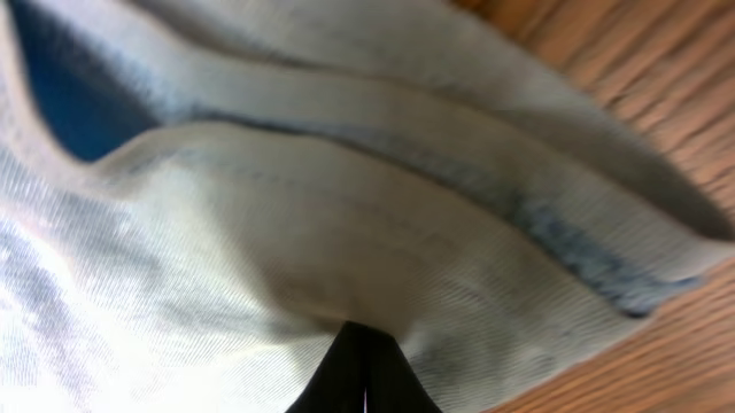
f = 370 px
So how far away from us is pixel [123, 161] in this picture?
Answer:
About 0.078m
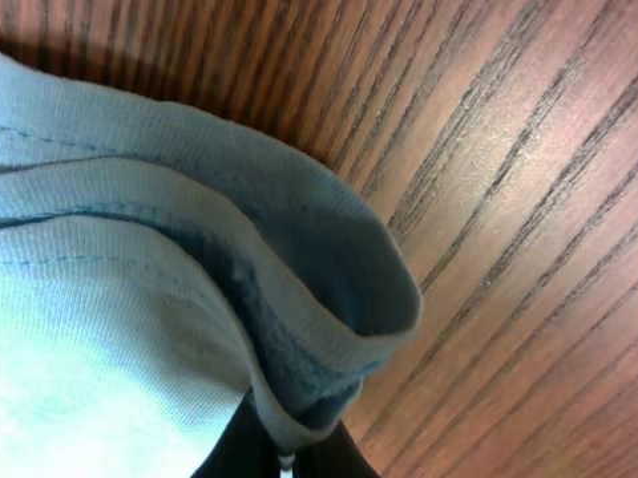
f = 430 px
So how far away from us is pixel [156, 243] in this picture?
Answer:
About 0.077m
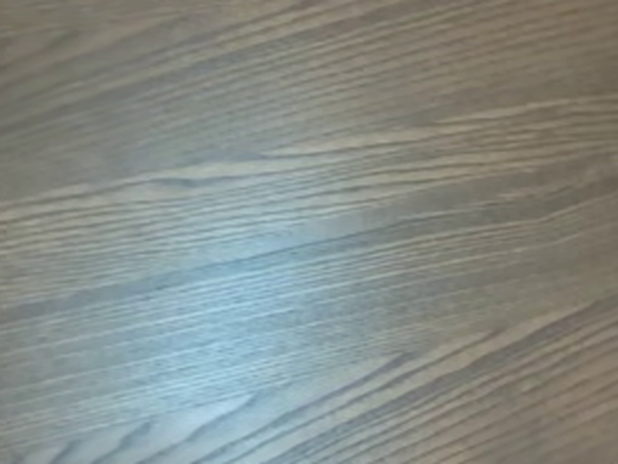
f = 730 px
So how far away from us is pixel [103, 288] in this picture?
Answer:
About 0.472m
